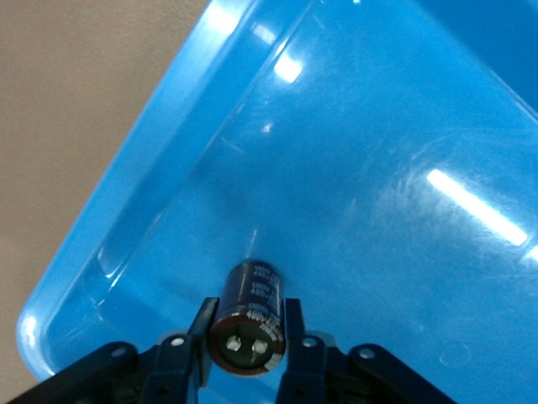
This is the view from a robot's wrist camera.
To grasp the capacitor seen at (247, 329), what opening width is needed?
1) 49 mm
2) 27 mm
2
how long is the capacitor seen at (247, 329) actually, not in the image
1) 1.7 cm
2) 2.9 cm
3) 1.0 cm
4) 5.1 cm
4
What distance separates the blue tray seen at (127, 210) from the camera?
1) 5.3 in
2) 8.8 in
1
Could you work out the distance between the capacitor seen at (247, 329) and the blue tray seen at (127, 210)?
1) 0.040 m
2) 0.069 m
2
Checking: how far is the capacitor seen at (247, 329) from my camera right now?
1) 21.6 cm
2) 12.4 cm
2
